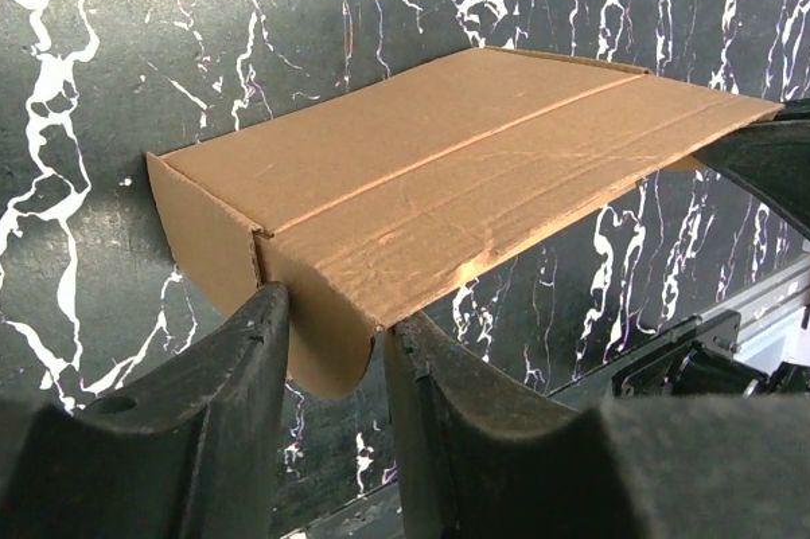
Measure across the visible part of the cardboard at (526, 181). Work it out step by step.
Actual span ≈ 21.2 cm
Edges: (203, 289), (767, 102)
Apparent span = √((767 − 203)² + (289 − 102)²) = 594 px
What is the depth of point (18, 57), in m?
0.192
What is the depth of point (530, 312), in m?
0.385
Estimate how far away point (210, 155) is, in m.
0.212
